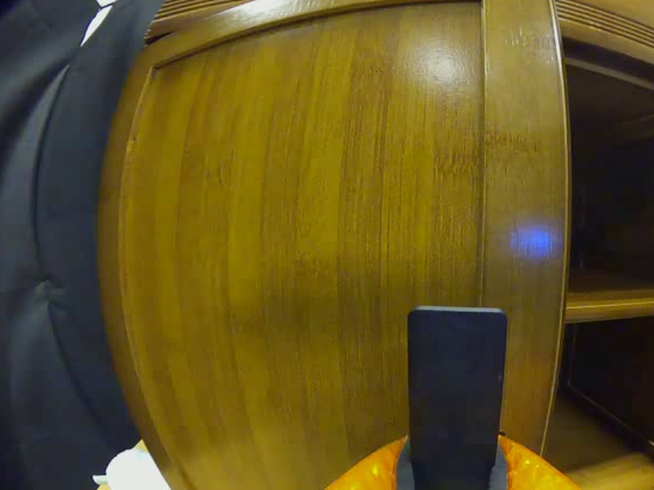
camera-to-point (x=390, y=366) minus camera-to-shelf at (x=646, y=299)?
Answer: around -2.8 in
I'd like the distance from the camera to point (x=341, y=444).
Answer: around 6.2 in
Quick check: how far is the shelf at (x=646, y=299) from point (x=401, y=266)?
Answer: around 9.8 in
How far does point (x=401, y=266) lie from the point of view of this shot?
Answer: around 5.7 in
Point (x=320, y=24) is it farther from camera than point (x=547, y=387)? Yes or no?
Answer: yes
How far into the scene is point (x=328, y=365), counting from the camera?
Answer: around 6.2 in
